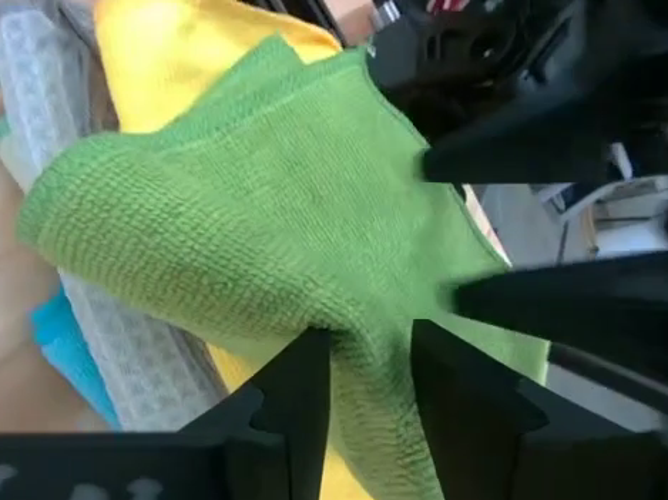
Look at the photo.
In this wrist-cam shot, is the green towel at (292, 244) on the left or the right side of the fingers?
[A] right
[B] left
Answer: [B] left
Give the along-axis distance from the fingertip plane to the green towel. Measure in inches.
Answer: 0.5 inches
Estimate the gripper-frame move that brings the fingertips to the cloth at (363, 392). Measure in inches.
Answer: Left by 0.0 inches, down by 0.5 inches, back by 0.1 inches
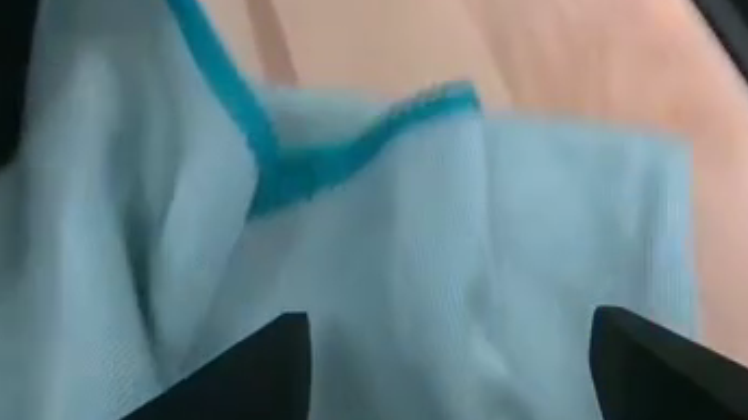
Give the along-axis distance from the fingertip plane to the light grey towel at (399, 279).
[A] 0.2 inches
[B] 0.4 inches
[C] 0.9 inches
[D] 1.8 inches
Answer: [C] 0.9 inches
